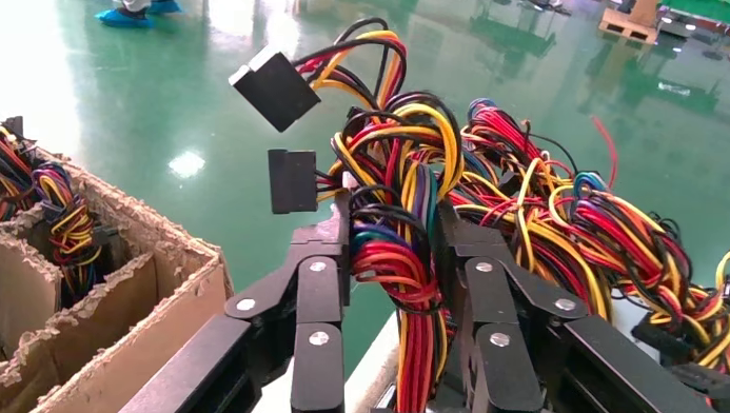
**please estimate depth for point column 20, row 321
Reply in plain English.**
The depth is 13.9 inches.

**So how far away from us is point column 497, row 279 in this picture? Reply in plain English.**
It's roughly 4.3 inches from the lens.

**Point column 112, row 400: less than 20 inches from camera? Return a boolean.**
True

**Tell me the distance between point column 399, row 154 and point column 112, row 400. Reply in plain English.**
Close to 9.9 inches.

**Which one is closer to the lens, point column 399, row 154 or point column 507, row 220, in this image? Reply in plain English.**
Point column 399, row 154 is nearer.

